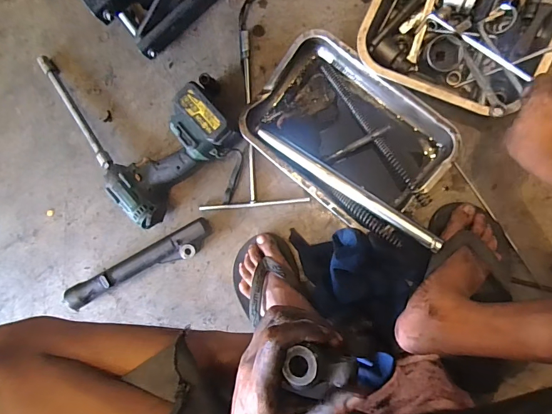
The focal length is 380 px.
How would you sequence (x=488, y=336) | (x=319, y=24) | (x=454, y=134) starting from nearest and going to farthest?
(x=488, y=336) < (x=454, y=134) < (x=319, y=24)

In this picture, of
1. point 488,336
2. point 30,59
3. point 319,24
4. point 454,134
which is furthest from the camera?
point 30,59

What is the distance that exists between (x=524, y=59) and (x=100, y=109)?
0.721 metres

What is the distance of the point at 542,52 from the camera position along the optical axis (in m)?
0.538

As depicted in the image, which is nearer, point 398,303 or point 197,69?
point 398,303

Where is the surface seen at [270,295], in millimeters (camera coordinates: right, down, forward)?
(-9, 139, 594)

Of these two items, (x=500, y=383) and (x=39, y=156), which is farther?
(x=39, y=156)

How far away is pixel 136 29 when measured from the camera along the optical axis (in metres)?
0.685

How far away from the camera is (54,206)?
2.455ft

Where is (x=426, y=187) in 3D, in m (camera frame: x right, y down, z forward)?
(0.230, -0.030, 0.578)

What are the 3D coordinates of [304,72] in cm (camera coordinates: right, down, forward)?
(4.9, -23.1, 65.1)

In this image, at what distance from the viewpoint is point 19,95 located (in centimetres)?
76.7

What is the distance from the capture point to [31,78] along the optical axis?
760 mm

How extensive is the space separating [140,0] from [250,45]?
0.742 feet

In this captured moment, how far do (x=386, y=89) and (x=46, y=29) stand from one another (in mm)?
670

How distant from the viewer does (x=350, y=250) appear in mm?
577

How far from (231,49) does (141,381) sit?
21.91 inches

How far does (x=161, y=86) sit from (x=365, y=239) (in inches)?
18.24

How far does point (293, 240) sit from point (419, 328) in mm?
241

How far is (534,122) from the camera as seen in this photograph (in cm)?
41.9

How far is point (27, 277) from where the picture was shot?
77.7 centimetres

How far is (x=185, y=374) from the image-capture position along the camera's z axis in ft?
1.348

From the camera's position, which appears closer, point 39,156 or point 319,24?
point 319,24
